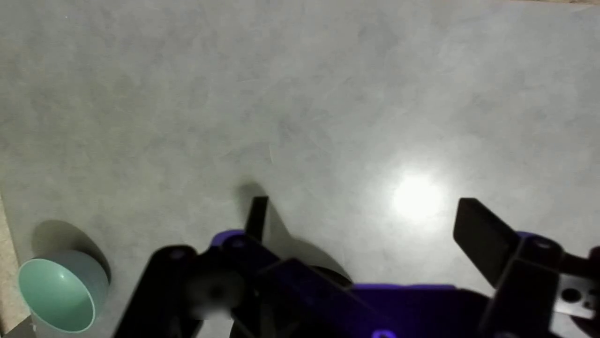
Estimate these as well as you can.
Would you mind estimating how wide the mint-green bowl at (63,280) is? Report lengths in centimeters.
Approx. 14.4 cm

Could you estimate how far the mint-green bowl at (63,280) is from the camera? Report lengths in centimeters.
Approx. 62.4 cm

